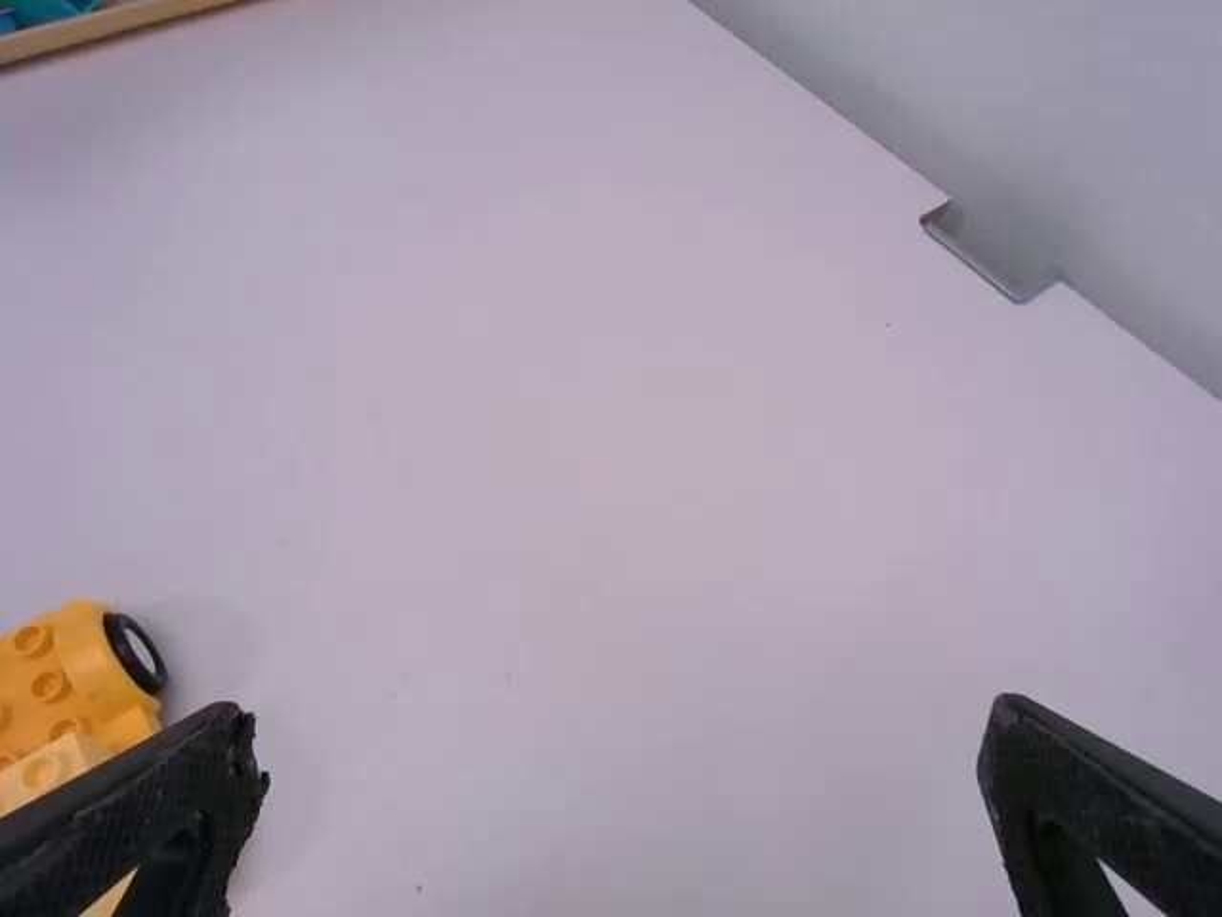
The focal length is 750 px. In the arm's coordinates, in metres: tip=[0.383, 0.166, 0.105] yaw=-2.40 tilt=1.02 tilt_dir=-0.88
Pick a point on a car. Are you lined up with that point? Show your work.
Car: at (75, 673)
Spot straight below the gripper: (584, 851)
Offset right in the picture: about -0.141 m
Offset up in the picture: about 0.041 m
Picture right, in the arm's axes = (cos(yaw), sin(yaw)) = (cos(-2.40), sin(-2.40)) = (-0.737, -0.675)
Picture up, in the arm's axes = (-sin(yaw), cos(yaw)) = (0.675, -0.737)
Move = offset right * picture right + offset up * picture up = -0.141 * (-0.737, -0.675) + 0.041 * (0.675, -0.737) = (0.132, 0.065) m
Target = tip + move = (0.383, 0.166) + (0.132, 0.065) = (0.515, 0.231) m
Distance to move = sqrt(0.132^2 + 0.065^2) = 0.147 m
Lined up (within 0.02 m)? 0.147 >= 0.02, so no
